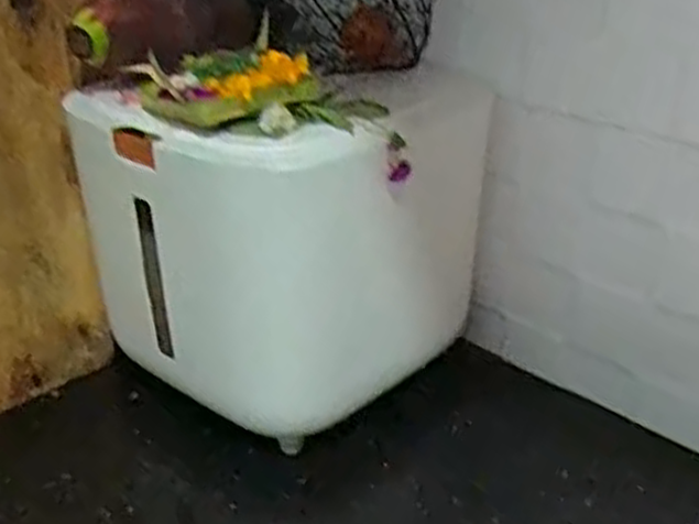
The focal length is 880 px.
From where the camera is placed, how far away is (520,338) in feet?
2.40

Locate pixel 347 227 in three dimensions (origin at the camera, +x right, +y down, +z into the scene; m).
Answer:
(-0.002, -0.024, 0.599)

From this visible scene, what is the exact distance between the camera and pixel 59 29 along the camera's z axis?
0.69m

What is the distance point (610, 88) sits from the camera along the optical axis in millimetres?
626

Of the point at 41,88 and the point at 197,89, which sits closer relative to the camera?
the point at 197,89

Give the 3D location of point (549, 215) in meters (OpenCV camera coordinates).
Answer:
(0.153, -0.036, 0.678)

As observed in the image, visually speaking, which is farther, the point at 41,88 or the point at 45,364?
the point at 45,364

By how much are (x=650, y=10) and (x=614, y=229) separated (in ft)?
0.51

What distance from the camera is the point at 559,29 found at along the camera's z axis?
0.64 metres

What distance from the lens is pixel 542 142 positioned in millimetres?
669

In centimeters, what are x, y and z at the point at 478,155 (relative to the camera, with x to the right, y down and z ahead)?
(9.9, -8.1, 67.6)

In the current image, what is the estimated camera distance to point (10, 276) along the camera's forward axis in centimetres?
71.6

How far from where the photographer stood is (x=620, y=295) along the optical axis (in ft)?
2.16

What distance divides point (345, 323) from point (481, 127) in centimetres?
18.2

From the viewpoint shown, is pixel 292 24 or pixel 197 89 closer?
pixel 197 89

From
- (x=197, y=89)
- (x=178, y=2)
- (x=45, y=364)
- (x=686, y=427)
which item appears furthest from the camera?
(x=178, y=2)

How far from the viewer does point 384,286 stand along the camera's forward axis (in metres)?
0.62

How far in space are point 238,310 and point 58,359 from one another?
200 millimetres

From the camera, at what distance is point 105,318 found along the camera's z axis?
0.75 meters

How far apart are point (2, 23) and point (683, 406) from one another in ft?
1.88

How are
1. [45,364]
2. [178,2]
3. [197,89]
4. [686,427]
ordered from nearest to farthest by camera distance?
[197,89], [686,427], [45,364], [178,2]

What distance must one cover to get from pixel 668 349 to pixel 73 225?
48.1 centimetres

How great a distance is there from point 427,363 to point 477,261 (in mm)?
96
